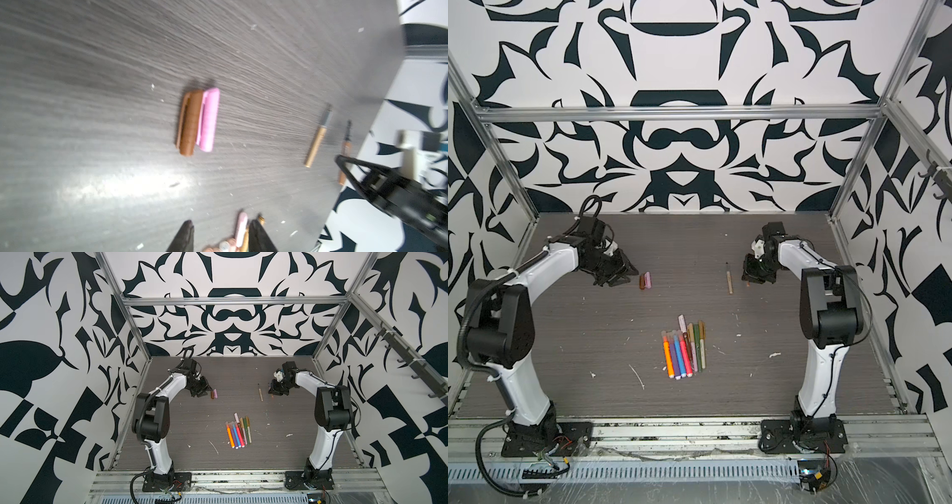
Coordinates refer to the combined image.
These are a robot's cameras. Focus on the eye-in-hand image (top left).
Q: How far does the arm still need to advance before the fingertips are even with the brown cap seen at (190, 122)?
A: 3.0 inches.
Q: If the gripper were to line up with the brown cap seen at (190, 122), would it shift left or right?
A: Left.
